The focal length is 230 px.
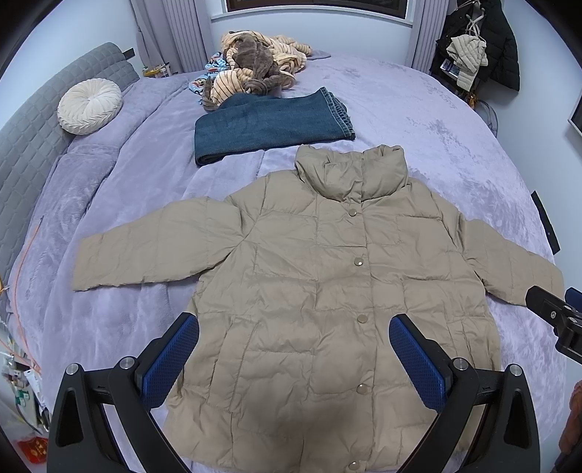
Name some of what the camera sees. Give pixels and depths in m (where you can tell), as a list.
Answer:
- grey headboard (25, 145)
- beige quilted jacket (327, 292): 0.331 m
- round white cushion (90, 106)

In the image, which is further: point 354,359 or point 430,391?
point 354,359

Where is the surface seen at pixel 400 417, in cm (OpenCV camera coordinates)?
(15.6, 25.2, 21.7)

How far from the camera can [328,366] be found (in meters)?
0.266

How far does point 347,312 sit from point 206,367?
0.226 meters

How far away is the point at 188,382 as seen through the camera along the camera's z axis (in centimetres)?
26.7

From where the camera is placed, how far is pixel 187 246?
1.237 feet

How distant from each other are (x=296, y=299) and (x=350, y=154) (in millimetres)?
339

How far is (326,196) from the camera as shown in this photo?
17.41 inches

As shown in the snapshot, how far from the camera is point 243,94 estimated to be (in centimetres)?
60.3

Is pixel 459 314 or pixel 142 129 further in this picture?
pixel 142 129

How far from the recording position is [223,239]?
390mm

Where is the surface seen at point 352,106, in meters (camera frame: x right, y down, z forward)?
(0.208, -0.446, 0.668)

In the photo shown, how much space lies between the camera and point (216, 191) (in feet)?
1.579

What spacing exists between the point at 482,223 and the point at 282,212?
0.454 metres

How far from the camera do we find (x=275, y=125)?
0.572 m

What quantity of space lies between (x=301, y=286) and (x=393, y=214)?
228 mm
